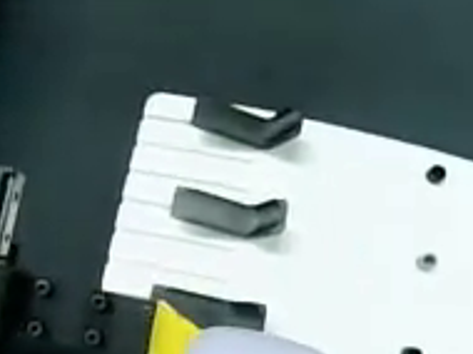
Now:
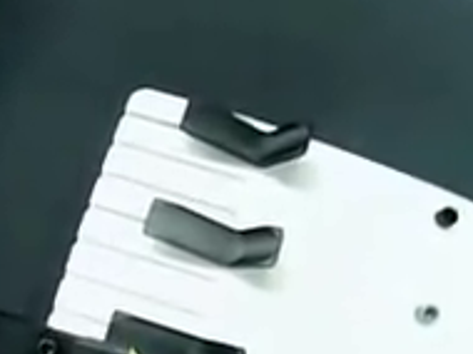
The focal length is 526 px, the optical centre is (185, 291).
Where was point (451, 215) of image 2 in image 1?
[440, 172]
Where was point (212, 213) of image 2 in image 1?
[227, 193]
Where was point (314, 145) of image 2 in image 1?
[308, 124]
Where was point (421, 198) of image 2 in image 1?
[411, 159]
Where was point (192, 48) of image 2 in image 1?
[198, 51]
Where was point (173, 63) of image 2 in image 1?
[181, 66]
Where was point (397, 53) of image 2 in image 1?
[378, 32]
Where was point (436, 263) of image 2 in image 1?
[431, 215]
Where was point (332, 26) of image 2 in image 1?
[317, 15]
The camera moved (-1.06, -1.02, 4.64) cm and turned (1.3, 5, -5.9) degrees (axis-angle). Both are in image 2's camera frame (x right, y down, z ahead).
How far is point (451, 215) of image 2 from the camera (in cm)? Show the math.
Match in image 1: (440, 172)
Lens distortion: too large to triangulate
Depth by eye ≈ 28.4 cm
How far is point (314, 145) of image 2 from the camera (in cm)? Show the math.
Match in image 1: (308, 124)
Lens distortion: too large to triangulate
Depth by eye ≈ 29.3 cm
